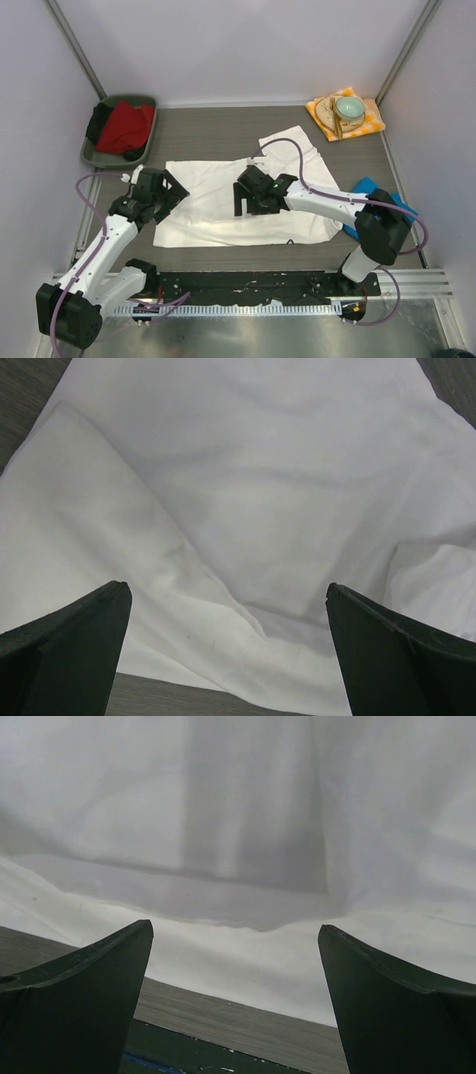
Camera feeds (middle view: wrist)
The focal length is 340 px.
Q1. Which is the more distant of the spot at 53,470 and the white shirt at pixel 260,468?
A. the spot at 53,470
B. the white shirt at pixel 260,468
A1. B. the white shirt at pixel 260,468

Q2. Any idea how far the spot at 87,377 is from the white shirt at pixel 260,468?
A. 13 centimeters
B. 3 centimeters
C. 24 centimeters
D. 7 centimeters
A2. A. 13 centimeters

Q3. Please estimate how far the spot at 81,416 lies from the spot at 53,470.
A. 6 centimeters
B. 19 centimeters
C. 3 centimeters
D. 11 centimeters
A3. C. 3 centimeters

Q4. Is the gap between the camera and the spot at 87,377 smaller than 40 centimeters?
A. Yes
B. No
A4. A. Yes

